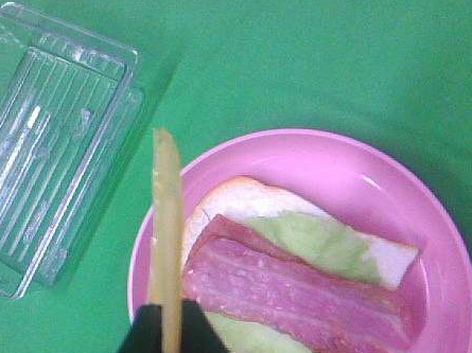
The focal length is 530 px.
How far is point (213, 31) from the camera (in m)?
0.40
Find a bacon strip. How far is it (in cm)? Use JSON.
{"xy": [353, 322], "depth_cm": 31.1}
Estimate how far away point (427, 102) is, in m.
0.35
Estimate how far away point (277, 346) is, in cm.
32.5
